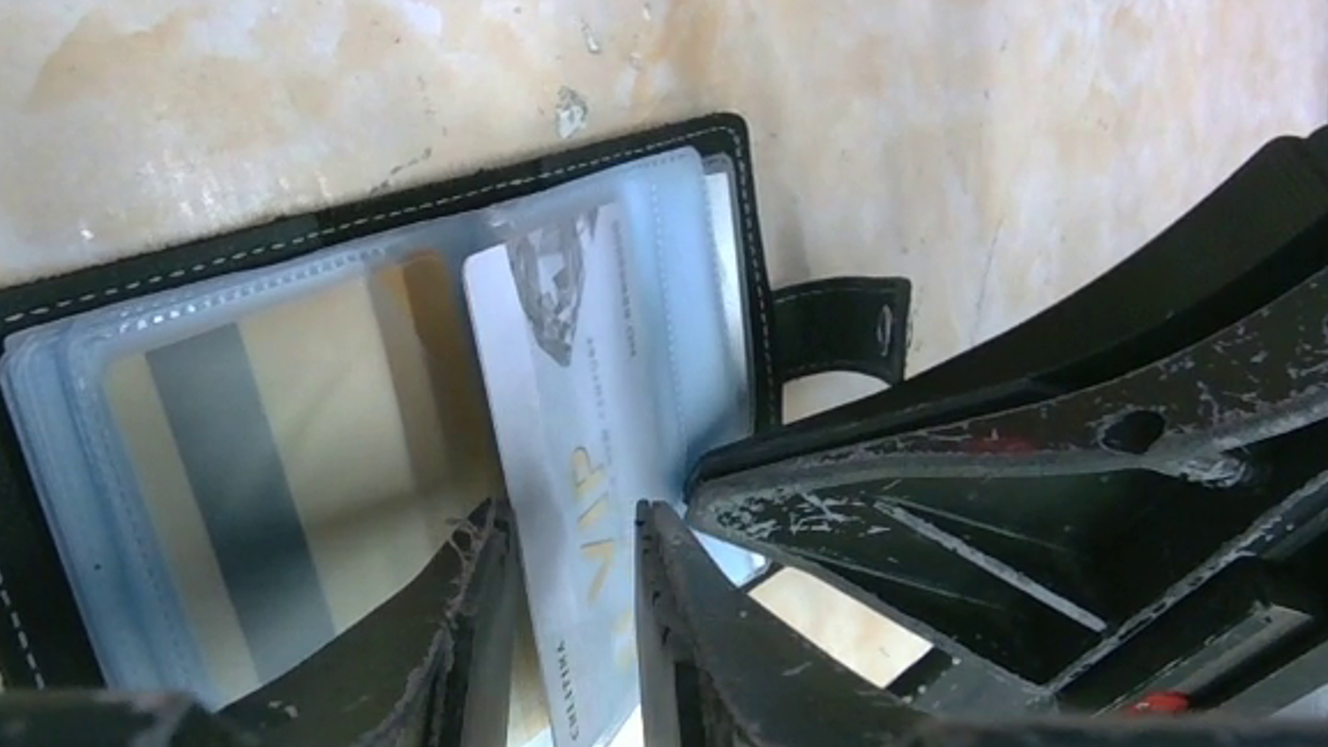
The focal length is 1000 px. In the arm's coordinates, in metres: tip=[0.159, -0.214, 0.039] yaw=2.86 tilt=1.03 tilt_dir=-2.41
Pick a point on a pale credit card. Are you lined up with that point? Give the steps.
Pale credit card: at (561, 337)
Spot straight below the gripper: (523, 515)
Error right in the picture ≈ 0.008 m
Error up in the picture ≈ 0.028 m
Picture right, in the arm's axes = (cos(yaw), sin(yaw)) = (cos(2.86), sin(2.86)) = (-0.961, 0.278)
Picture up, in the arm's axes = (-sin(yaw), cos(yaw)) = (-0.278, -0.961)
Move = error right × picture right + error up × picture up = 0.008 × (-0.961, 0.278) + 0.028 × (-0.278, -0.961) = (-0.015, -0.025) m
Target = tip + move = (0.159, -0.214) + (-0.015, -0.025) = (0.144, -0.239) m
Distance to move = √((-0.015)² + (-0.025)²) = 0.029 m
Lined up (within 0.02 m)? 0.029 ≥ 0.02, so no
